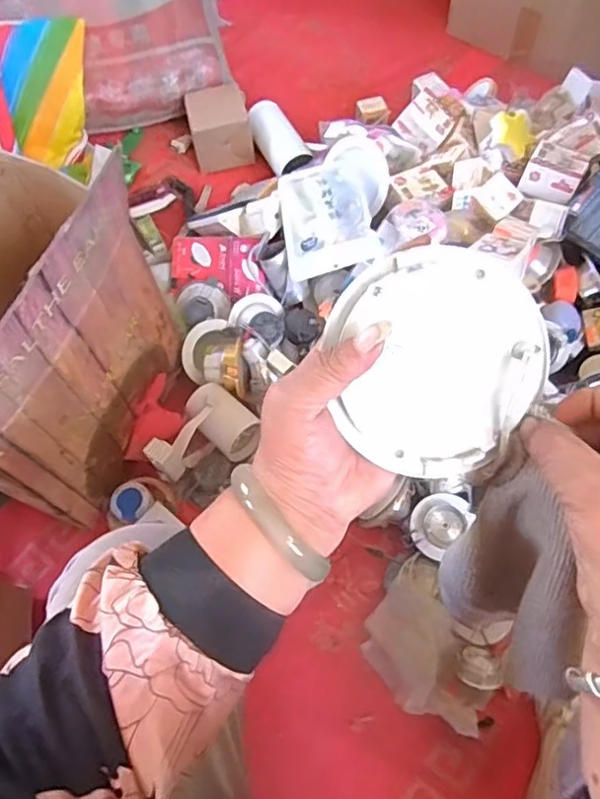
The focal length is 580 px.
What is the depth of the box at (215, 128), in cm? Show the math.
Edge pixels: (211, 87), (229, 170)
True span ≈ 16.3 cm
Span in pixels = √((229 − 211)² + (170 − 87)²) = 85 px
Depth = focal length × true span ÷ span in pixels = 580 × 16.3 ÷ 85 = 111.2 cm
